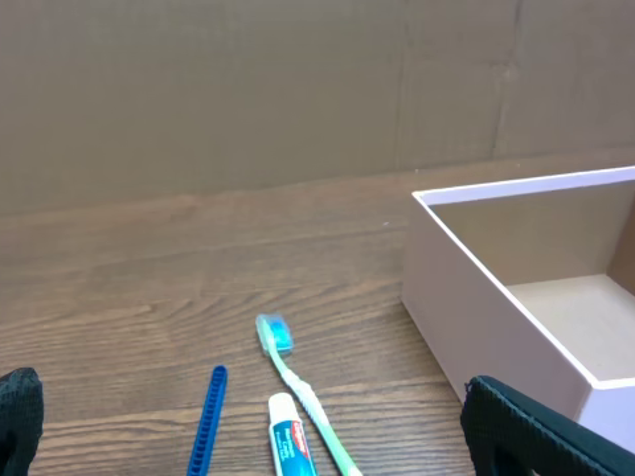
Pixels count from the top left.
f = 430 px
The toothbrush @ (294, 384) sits twenty-one centimetres from the gripper's fingertips.
